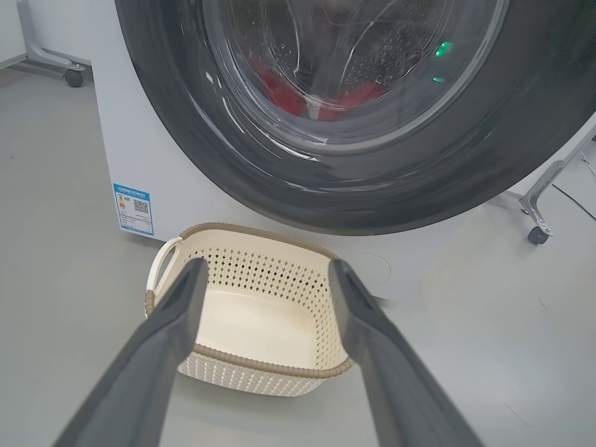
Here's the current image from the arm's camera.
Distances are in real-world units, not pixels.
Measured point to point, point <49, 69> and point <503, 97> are 135.4cm apart.
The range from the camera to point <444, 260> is 85.4cm.
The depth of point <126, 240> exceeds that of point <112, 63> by 21.4cm.
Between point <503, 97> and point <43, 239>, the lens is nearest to point <503, 97>.
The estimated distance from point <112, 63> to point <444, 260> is 85.5cm.
